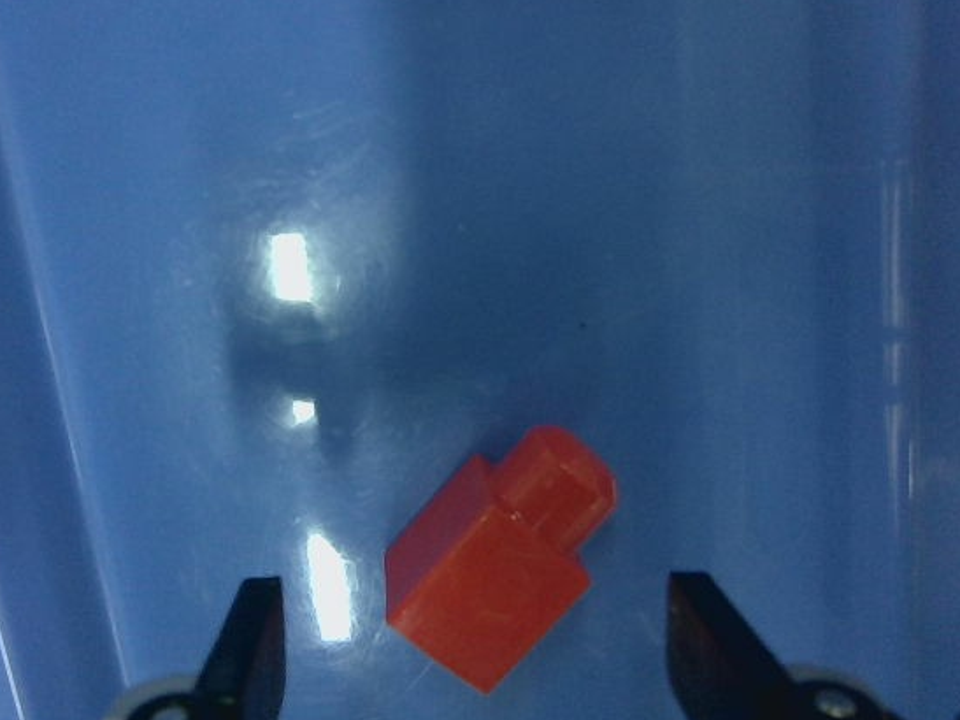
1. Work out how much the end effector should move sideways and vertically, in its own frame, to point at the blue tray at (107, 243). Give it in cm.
Go 8.6 cm left and 7.0 cm up.
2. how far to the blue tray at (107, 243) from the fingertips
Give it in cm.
Estimated at 11.9 cm.
